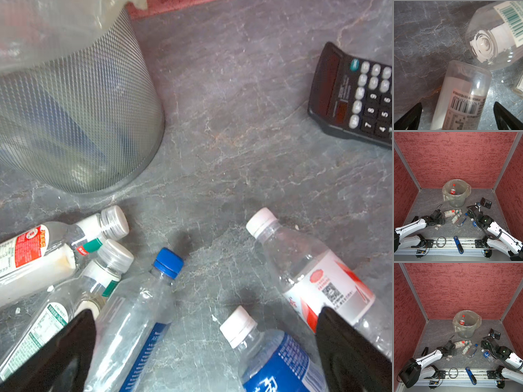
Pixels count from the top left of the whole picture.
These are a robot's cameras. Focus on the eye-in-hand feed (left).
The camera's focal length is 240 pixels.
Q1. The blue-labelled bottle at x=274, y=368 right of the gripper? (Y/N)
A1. Y

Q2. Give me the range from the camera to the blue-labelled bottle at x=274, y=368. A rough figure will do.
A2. Looking through the camera, the blue-labelled bottle at x=274, y=368 is about 19 cm away.

